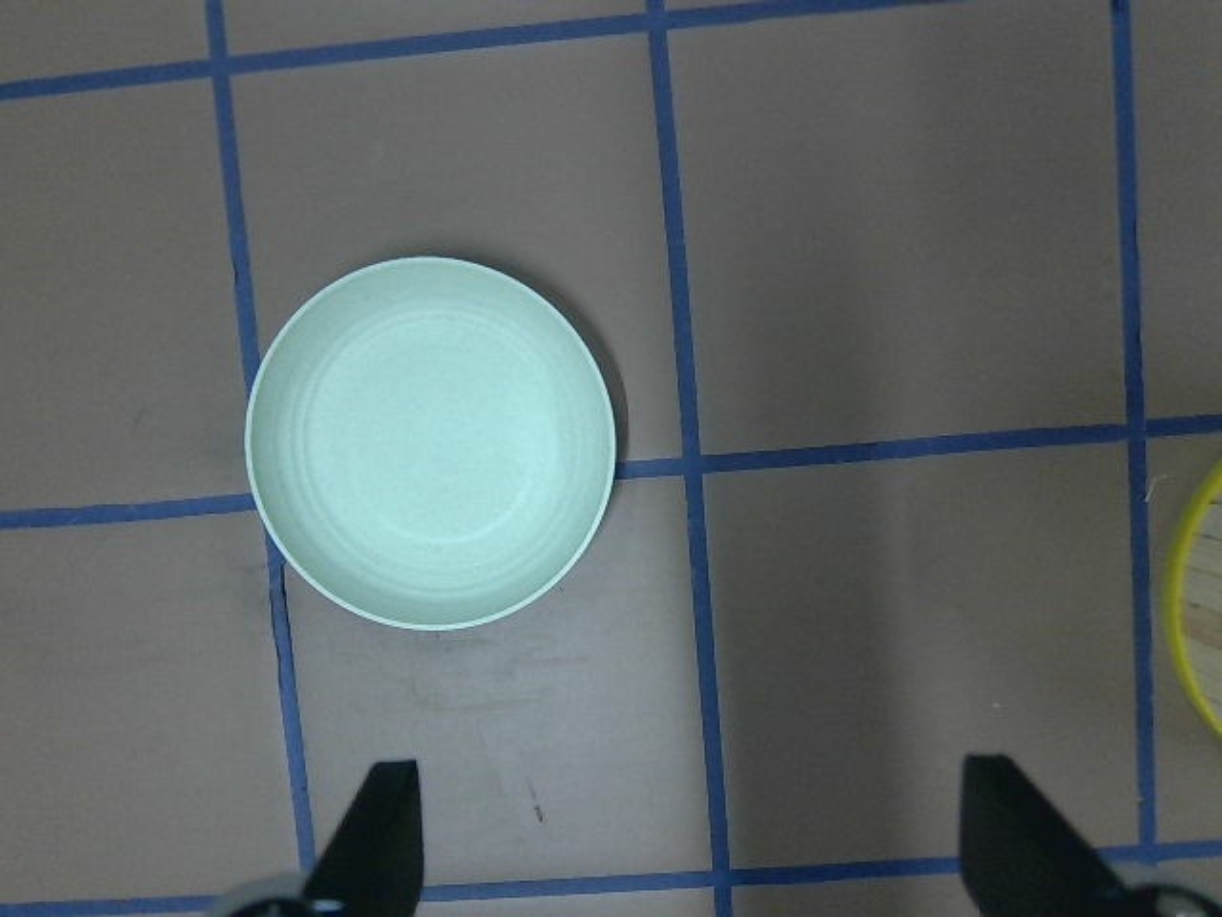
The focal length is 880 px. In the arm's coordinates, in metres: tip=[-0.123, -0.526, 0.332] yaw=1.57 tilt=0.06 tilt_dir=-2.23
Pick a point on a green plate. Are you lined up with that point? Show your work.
Green plate: at (430, 440)
Going straight down, the gripper lands at: (669, 523)
Offset right in the image: about -0.133 m
Offset up in the image: about 0.049 m
Image right, in the arm's axes = (cos(yaw), sin(yaw)) = (cos(1.57), sin(1.57)) = (0.001, 1.000)
Image up, in the arm's axes = (-sin(yaw), cos(yaw)) = (-1.000, 0.001)
Move = offset right * image right + offset up * image up = -0.133 * (0.001, 1.000) + 0.049 * (-1.000, 0.001) = (-0.049, -0.133) m
New position = tip + move = (-0.123, -0.526) + (-0.049, -0.133) = (-0.172, -0.659) m
Length of the move = sqrt((-0.049)^2 + (-0.133)^2) = 0.142 m
Lined up (within 0.02 m)? 0.142 >= 0.02, so no
